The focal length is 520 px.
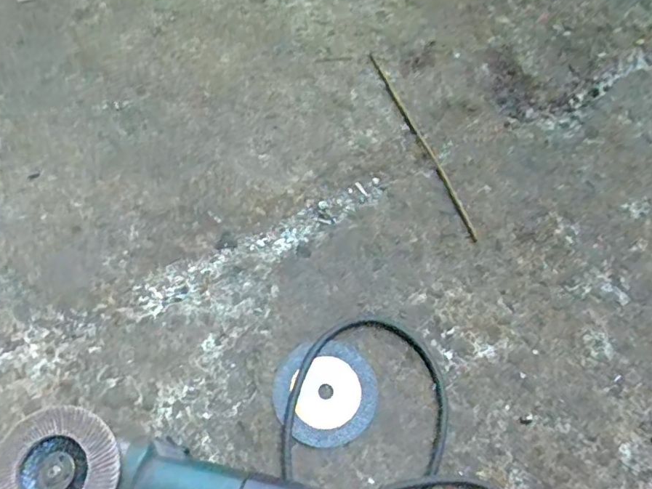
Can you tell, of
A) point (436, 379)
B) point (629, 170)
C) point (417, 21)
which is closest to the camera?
point (436, 379)

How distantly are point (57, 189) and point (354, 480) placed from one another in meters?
0.448

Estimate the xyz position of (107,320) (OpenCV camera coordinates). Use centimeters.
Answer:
(-23.0, 8.0, 54.5)

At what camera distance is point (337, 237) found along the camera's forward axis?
579 millimetres

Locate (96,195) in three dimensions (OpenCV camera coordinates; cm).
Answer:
(-25.8, -5.5, 58.5)

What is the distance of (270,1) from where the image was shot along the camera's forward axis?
710 millimetres

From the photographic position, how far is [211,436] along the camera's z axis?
0.501m

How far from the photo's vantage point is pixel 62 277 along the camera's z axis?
0.554m

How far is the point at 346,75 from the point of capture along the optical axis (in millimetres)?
661

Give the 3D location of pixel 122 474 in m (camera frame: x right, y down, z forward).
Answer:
(-0.164, 0.185, 0.412)

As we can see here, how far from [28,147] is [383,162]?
1.362 feet

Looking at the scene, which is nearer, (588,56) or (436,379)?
(436,379)

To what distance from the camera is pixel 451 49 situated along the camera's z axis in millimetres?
678

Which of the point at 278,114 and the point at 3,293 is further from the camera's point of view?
the point at 278,114

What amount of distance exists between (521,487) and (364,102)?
18.18 inches

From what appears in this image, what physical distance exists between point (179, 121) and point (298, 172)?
0.156m

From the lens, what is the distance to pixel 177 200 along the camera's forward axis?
0.586 m

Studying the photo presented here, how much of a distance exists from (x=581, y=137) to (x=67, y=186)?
24.34 inches

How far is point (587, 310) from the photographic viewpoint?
560 millimetres

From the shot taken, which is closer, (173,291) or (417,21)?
(173,291)

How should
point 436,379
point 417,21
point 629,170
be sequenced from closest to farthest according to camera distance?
1. point 436,379
2. point 629,170
3. point 417,21

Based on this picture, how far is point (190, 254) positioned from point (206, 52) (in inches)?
10.63

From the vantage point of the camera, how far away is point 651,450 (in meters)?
0.507
